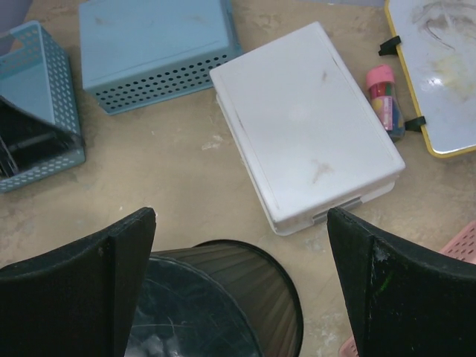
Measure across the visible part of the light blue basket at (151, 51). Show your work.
Real size ≈ 28.5 cm
Opposite edges: (82, 58), (242, 51)
Size in pixels = √((242 - 82)² + (58 - 51)²) = 160 px
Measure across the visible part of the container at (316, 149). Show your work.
Real size ≈ 19.4 cm
Opposite edges: (241, 157), (367, 100)
Size in pixels = √((367 - 241)² + (157 - 100)²) = 138 px
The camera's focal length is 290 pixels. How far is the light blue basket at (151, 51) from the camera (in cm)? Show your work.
Depth = focal length · real size / size in pixels = 290 · 28.5 / 160 = 51.7 cm
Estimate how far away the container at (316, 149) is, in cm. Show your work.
Depth = focal length · real size / size in pixels = 290 · 19.4 / 138 = 40.8 cm
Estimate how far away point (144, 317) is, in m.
0.20
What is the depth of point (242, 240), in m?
0.48
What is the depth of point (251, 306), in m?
0.22
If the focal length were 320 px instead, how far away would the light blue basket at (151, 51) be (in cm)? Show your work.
Depth = focal length · real size / size in pixels = 320 · 28.5 / 160 = 57.0 cm
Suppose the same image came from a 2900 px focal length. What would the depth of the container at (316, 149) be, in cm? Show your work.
Depth = focal length · real size / size in pixels = 2900 · 19.4 / 138 = 407.7 cm
